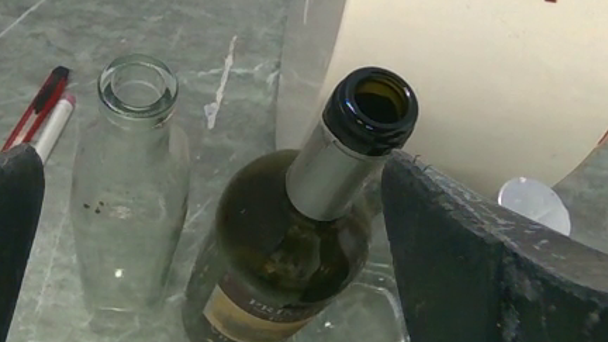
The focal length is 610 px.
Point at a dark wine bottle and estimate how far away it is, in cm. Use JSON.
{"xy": [283, 249], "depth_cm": 26.1}
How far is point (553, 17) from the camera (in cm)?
32.1
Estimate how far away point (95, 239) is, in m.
0.283
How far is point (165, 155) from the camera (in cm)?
25.2
